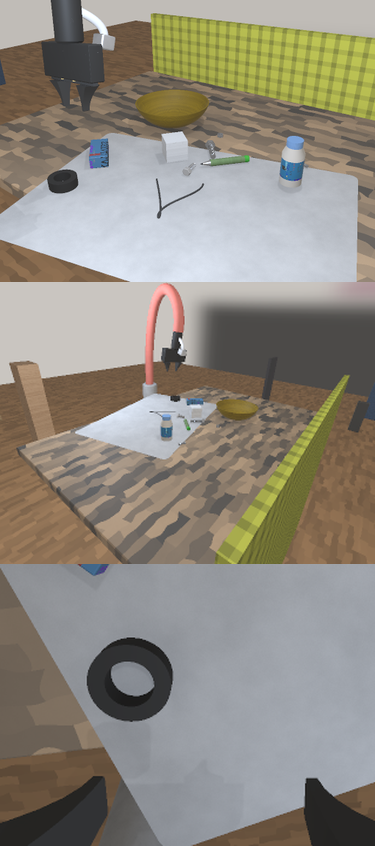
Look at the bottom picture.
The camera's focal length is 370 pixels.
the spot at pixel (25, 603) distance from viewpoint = 248 millimetres
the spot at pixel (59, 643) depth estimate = 258 millimetres
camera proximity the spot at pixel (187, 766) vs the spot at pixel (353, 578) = the spot at pixel (353, 578)
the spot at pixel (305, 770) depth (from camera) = 294 millimetres
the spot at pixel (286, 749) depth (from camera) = 286 millimetres
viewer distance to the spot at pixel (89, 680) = 248 millimetres
